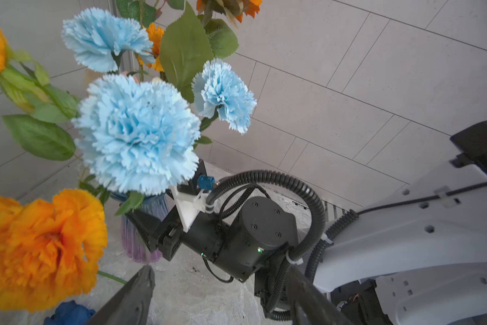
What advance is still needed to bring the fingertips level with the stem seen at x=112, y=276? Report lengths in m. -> 0.160m ahead.
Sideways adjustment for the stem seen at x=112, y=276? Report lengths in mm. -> That's 208mm to the left.
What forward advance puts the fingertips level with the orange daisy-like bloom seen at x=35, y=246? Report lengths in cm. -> 0.9cm or so.
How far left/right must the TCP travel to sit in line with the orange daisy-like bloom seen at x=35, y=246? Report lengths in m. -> 0.103m to the left, roughly.
